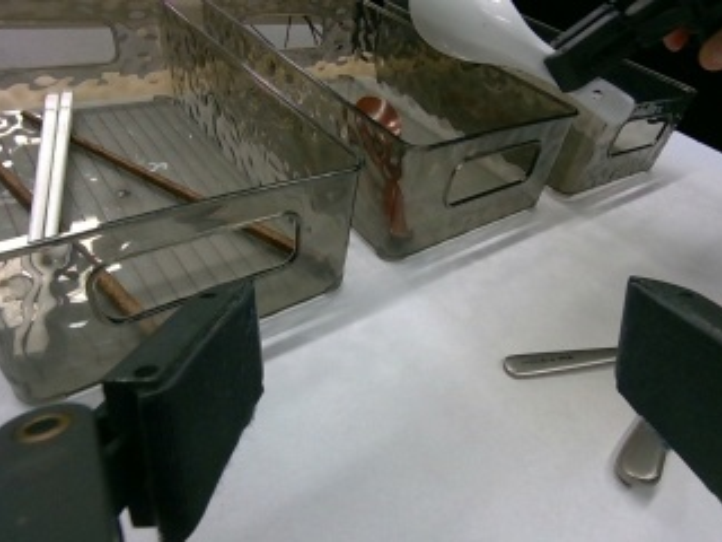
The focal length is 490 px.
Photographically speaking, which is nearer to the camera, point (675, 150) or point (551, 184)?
point (551, 184)

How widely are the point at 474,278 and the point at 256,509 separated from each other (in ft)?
0.575

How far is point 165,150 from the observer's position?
35.2 cm

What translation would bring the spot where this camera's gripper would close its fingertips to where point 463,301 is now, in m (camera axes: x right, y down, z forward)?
(0.040, 0.010, 0.164)

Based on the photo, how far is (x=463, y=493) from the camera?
0.191m

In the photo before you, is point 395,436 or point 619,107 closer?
point 395,436

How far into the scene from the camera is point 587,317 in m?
0.279

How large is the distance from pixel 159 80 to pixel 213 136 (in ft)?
0.286

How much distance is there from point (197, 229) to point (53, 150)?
182 mm

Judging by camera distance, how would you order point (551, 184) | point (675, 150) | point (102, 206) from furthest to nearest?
point (675, 150) → point (551, 184) → point (102, 206)

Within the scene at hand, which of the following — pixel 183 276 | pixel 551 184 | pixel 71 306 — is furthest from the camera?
pixel 551 184

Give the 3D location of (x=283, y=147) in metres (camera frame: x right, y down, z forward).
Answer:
(-0.043, -0.070, 0.281)

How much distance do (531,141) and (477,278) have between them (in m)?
0.094

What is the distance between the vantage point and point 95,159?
33.0cm

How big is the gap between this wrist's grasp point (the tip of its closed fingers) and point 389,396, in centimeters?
12.0

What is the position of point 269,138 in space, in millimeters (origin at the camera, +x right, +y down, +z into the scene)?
(-53, -77, 292)

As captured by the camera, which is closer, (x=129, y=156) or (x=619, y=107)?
(x=619, y=107)

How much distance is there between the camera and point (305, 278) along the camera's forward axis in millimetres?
247

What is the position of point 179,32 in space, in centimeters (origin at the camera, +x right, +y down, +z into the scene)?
(-12.8, -16.9, 35.7)

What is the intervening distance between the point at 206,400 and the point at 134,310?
0.173m

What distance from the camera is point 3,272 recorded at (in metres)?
0.158

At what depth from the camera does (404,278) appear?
11.19 inches

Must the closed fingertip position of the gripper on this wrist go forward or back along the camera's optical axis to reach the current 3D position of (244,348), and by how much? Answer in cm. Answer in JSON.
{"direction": "back", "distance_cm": 2.0}

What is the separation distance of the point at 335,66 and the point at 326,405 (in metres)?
0.383

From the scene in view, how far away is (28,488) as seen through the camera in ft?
0.176

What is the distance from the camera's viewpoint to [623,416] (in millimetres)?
228

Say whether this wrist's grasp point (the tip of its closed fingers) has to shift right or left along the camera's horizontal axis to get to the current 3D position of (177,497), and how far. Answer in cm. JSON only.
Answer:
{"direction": "left", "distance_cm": 4.4}
